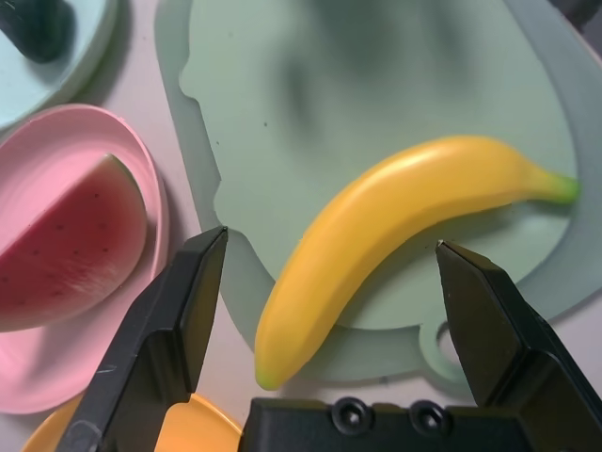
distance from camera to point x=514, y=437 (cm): 6
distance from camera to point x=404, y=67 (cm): 21
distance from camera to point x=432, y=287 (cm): 17
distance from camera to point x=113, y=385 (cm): 7
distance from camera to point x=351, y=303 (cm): 19
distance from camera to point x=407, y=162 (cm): 16
